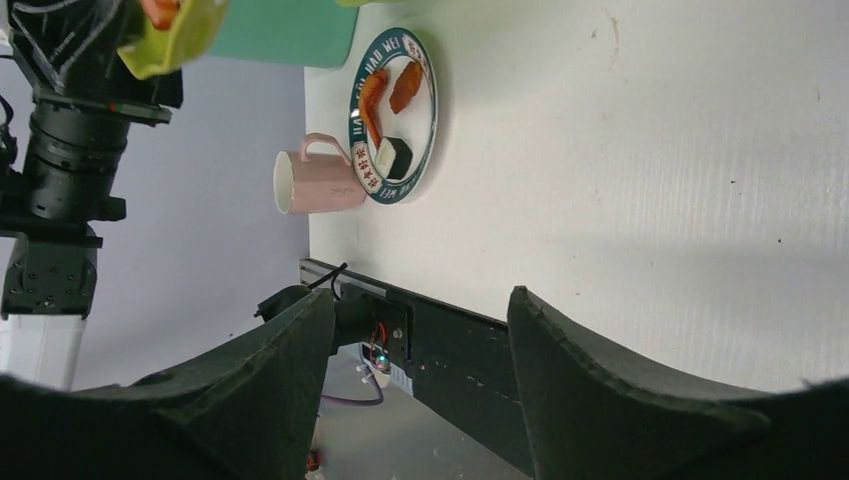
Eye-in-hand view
**Question:** Gripper fingertips to the sushi roll seen at <393, 160>, straight line: more than 200mm? Yes or no?
**Answer:** Yes.

**Question:** Measured directly from the gripper's fingertips, is the pink mug seen at <316, 184> more than 820mm away? Yes or no?
**Answer:** No.

